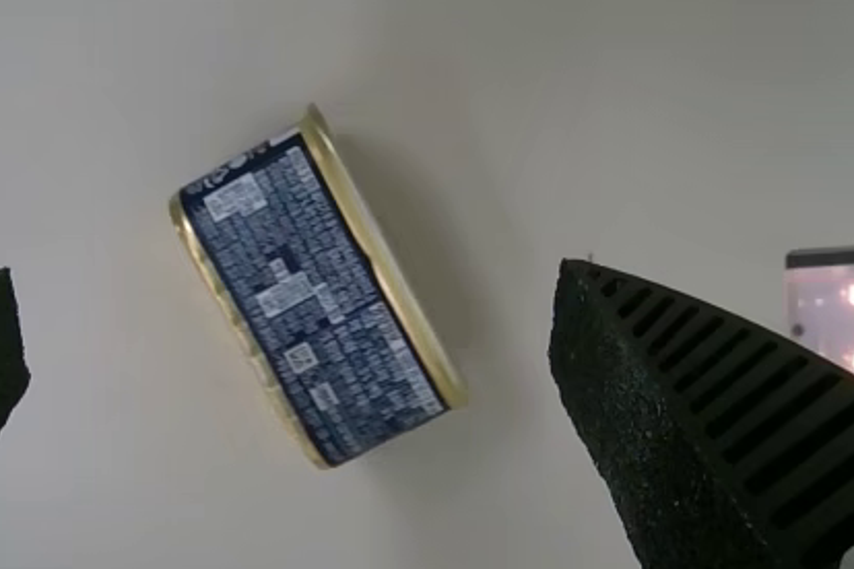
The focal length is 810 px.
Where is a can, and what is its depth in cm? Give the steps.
Pixel: (312, 302)
Edge pixels: (238, 154), (390, 438)
Span in the image = √((390 - 238)² + (438 - 154)²) = 322 px
Real span ≈ 9.1 cm
Distance from the camera = focal length · real span / span in the image = 810 · 9.1 / 322 = 22.9 cm
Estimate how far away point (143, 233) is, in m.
0.276
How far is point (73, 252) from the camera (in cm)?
27.7
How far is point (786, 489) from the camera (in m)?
0.075
